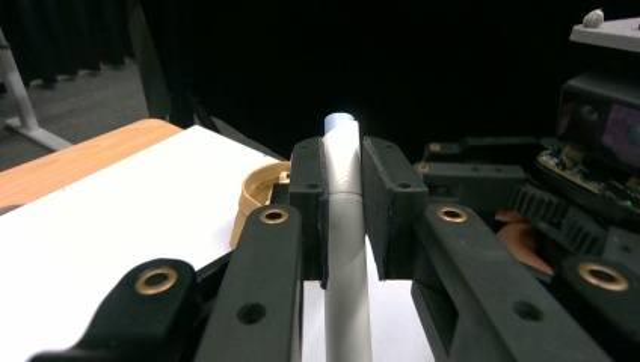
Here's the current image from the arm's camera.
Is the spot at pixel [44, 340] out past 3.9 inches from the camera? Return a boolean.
true
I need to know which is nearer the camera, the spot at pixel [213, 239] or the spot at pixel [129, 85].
the spot at pixel [213, 239]
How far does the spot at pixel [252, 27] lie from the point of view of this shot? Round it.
38 inches
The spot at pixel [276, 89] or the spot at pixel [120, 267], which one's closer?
the spot at pixel [120, 267]
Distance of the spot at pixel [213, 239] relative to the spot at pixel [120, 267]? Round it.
3 inches
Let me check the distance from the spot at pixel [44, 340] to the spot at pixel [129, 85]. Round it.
88 inches
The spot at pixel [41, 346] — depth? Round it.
9 inches
